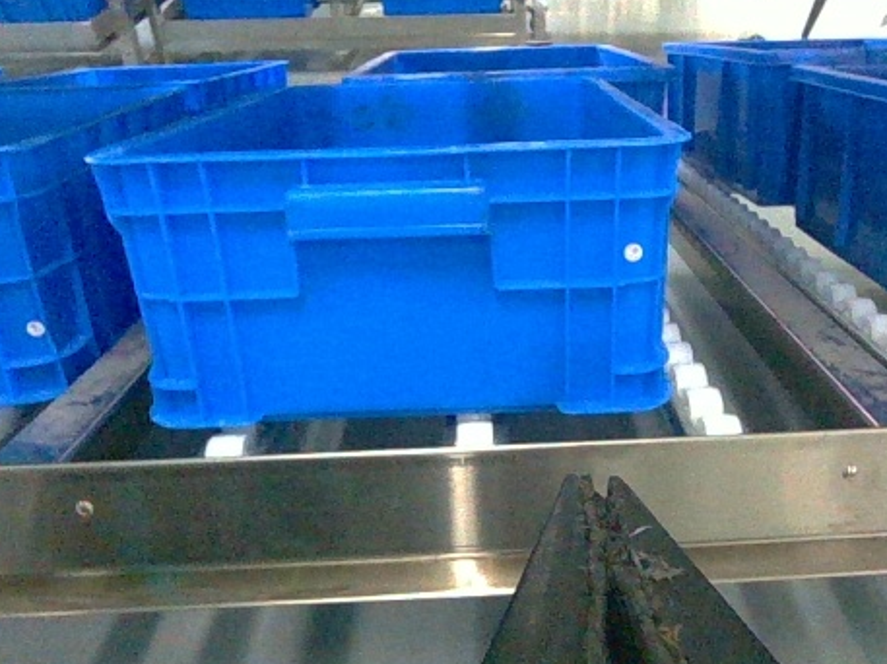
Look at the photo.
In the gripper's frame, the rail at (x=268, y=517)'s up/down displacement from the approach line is 0.23 m down.
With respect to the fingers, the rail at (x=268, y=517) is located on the left.
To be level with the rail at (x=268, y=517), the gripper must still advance 0.24 m.
